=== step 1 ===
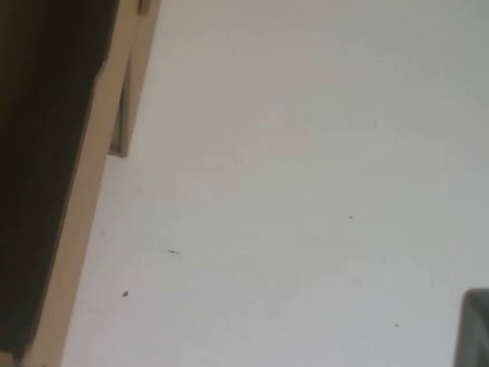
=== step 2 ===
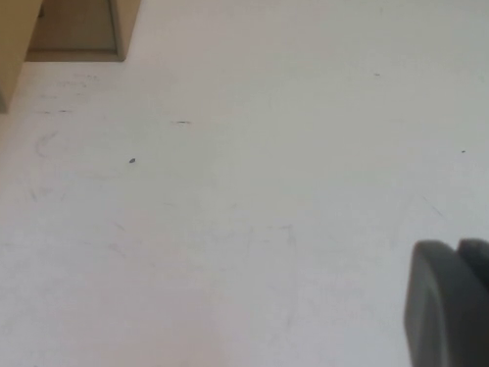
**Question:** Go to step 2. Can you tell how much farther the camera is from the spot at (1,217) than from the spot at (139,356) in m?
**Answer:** 0.061 m

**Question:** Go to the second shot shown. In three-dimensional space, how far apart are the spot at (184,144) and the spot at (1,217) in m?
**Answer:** 0.111 m

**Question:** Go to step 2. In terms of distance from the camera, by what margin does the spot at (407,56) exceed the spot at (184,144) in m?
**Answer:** 0.079 m

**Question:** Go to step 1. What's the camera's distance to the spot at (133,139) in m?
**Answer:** 0.540 m

